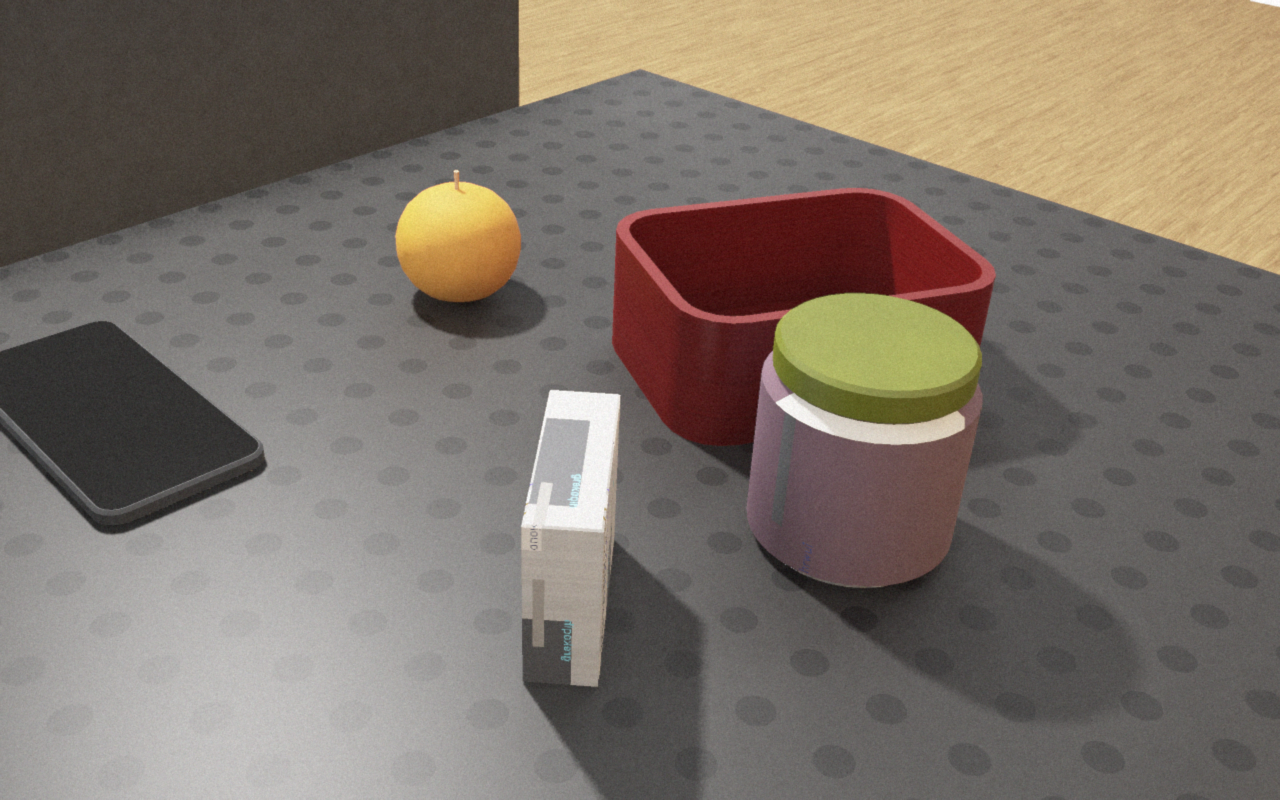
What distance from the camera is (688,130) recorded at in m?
0.945

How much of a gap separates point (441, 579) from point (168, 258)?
33.5 cm

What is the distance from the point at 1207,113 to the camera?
3.357 metres

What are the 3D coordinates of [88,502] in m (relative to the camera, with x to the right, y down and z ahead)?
(-0.229, 0.042, 0.523)

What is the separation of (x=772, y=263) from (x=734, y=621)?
0.863 ft

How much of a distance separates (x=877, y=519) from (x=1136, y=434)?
0.667ft

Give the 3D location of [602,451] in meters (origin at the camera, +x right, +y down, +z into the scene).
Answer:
(-0.014, 0.019, 0.457)

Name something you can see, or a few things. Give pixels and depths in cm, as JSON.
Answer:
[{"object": "box", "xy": [569, 539], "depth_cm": 42.1}, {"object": "phone", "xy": [118, 423], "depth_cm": 57.1}]

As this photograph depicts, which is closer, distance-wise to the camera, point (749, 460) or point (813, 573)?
point (813, 573)

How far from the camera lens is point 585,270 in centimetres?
74.0

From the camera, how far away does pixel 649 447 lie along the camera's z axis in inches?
23.17

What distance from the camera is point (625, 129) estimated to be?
94.1 centimetres

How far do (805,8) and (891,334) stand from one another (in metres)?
3.799

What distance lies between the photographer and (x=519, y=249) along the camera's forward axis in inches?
27.19

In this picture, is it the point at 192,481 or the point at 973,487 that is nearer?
the point at 192,481

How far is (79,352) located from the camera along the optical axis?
2.039 feet

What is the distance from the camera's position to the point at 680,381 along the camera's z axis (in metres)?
0.583

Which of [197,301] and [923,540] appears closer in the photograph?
[923,540]
